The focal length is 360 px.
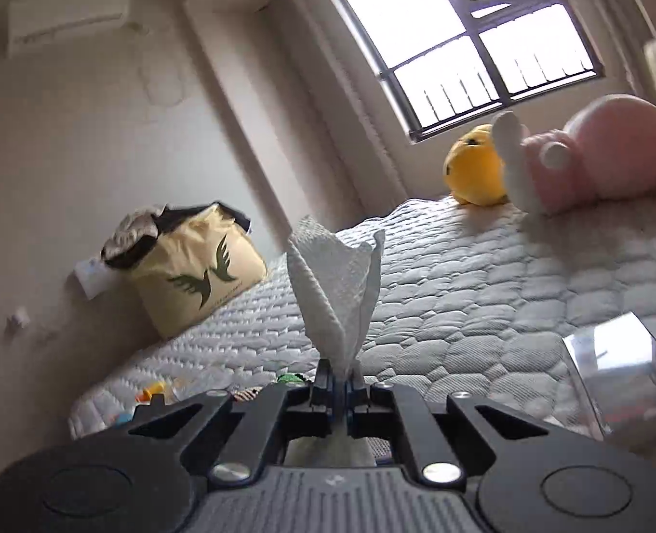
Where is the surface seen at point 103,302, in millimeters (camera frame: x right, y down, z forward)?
(-978, 144, 1339)

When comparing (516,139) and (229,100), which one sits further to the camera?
(229,100)

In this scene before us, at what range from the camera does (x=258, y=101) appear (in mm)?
2022

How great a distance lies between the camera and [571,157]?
0.51 metres

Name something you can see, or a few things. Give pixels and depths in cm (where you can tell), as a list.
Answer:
- clear box [625, 369]
- yellow bag [196, 273]
- white paper towel [336, 292]: 14.6 cm

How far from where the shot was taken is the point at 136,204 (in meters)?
1.51

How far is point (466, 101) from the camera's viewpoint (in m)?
1.91

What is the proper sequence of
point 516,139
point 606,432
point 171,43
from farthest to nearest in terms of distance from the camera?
1. point 171,43
2. point 516,139
3. point 606,432

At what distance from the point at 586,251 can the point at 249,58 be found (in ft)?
7.64

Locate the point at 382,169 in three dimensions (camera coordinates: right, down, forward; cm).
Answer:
(35.2, -63.6, 227.1)

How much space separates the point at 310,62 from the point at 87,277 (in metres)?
1.94

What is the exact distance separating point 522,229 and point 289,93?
82.96 inches

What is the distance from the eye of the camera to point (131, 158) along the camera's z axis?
4.951 feet

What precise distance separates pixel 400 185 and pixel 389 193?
9.4cm

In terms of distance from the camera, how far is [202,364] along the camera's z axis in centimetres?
72.6

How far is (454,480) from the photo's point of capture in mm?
51

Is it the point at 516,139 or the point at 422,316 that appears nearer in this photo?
the point at 422,316

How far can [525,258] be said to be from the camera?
51.9 cm
